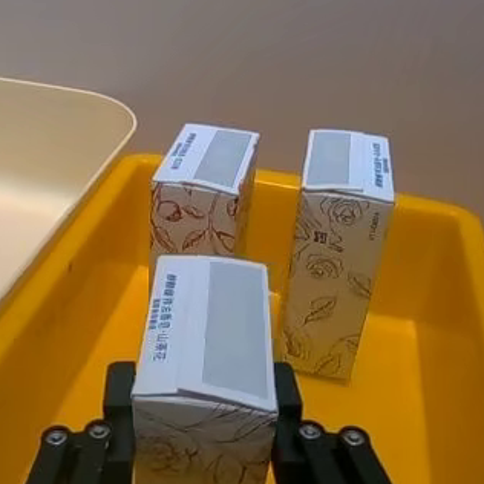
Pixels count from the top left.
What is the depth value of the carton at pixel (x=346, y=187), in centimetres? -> 22.9
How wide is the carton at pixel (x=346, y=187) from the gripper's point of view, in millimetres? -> 34
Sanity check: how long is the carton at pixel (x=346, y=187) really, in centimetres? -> 11.1
